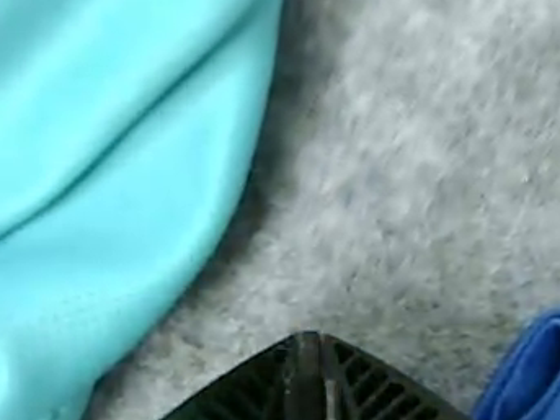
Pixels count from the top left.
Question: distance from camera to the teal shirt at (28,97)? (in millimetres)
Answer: Approximately 100 millimetres.

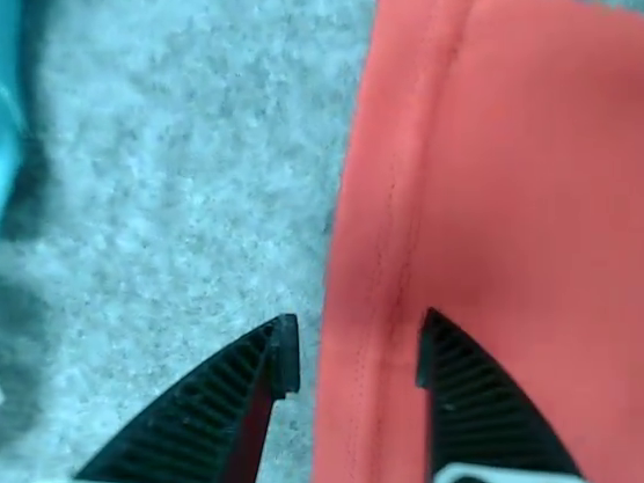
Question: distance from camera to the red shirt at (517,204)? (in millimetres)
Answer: Approximately 124 millimetres.

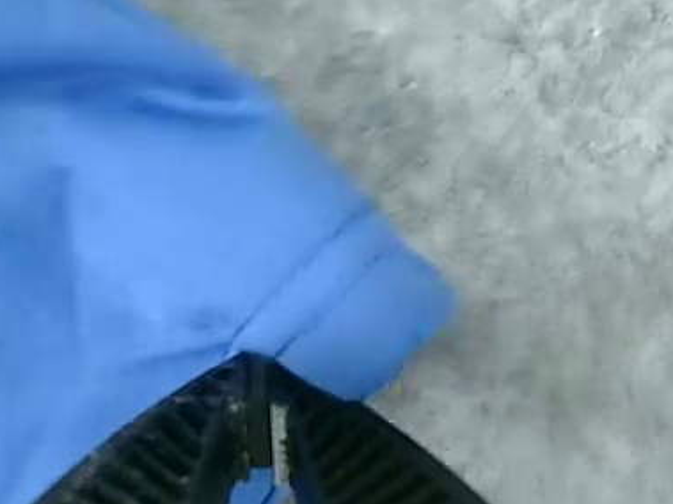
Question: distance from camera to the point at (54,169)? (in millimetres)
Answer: Approximately 125 millimetres.

